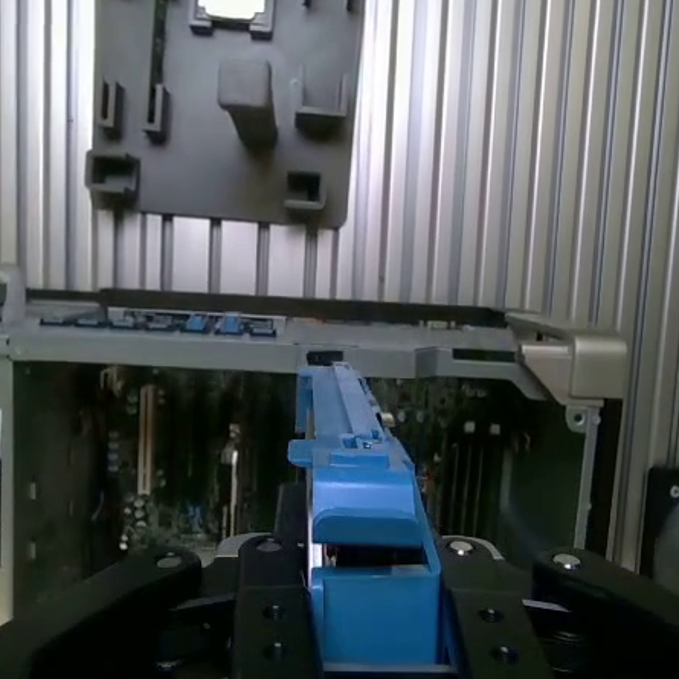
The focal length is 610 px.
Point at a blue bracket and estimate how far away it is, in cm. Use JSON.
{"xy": [376, 614], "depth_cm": 10.6}
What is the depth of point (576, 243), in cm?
49.6
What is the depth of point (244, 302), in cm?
48.0
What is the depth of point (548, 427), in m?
0.414
